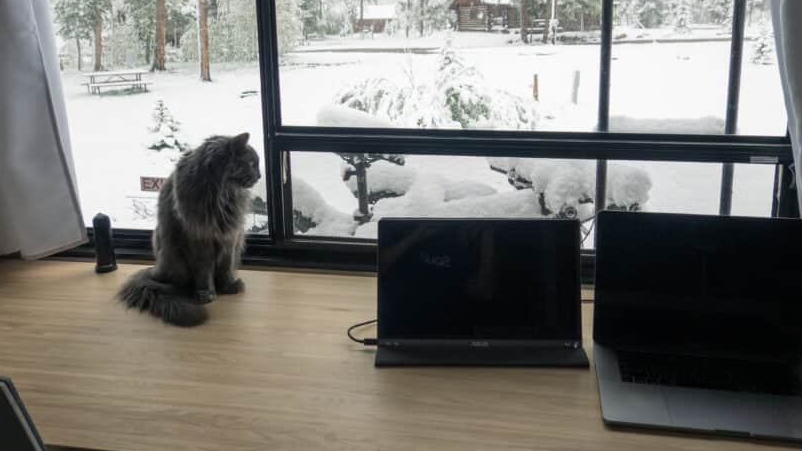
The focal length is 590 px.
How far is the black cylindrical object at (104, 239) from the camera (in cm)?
183.3
